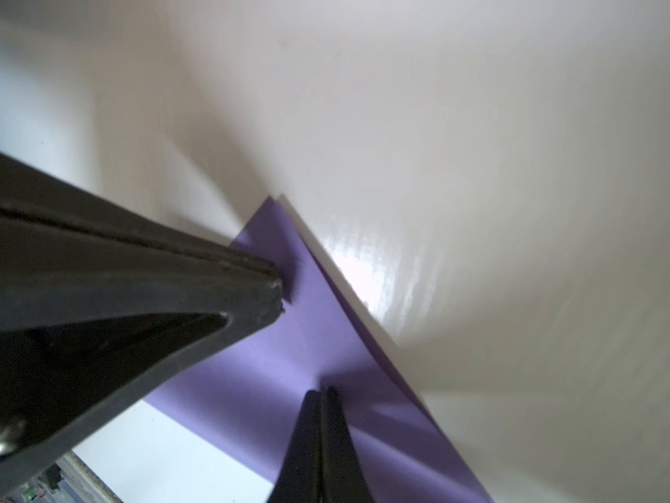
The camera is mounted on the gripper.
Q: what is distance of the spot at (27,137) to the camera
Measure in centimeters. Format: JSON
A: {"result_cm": 12.0}
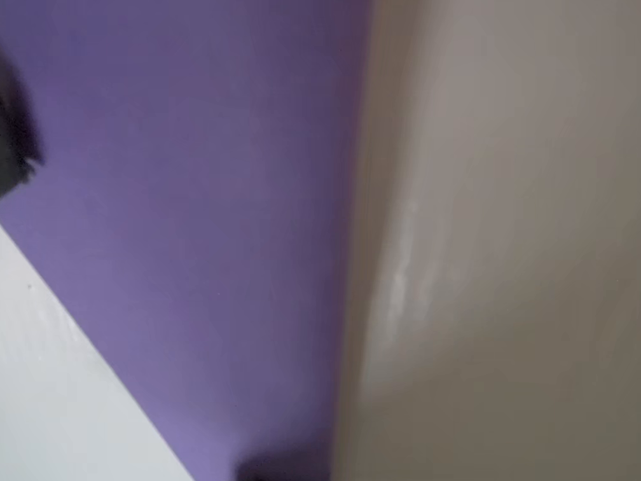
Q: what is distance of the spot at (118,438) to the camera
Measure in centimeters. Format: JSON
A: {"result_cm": 10.3}
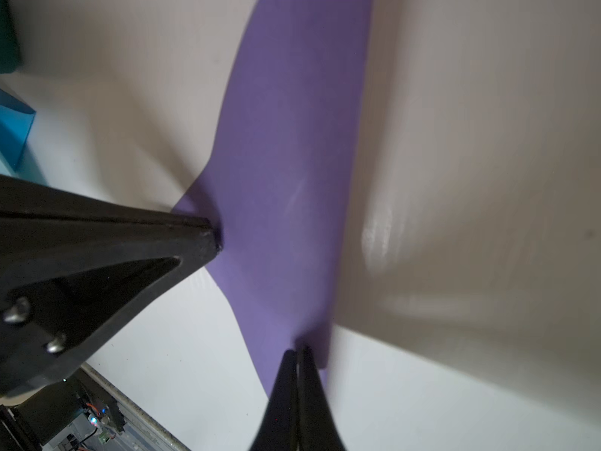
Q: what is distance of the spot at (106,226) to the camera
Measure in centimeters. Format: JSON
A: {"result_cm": 8.6}
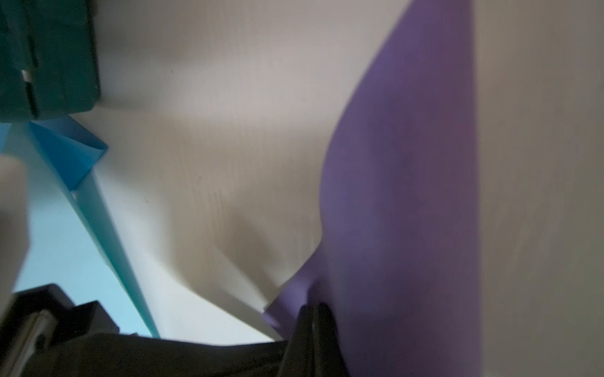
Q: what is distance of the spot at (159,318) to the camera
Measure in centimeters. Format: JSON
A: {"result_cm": 19.8}
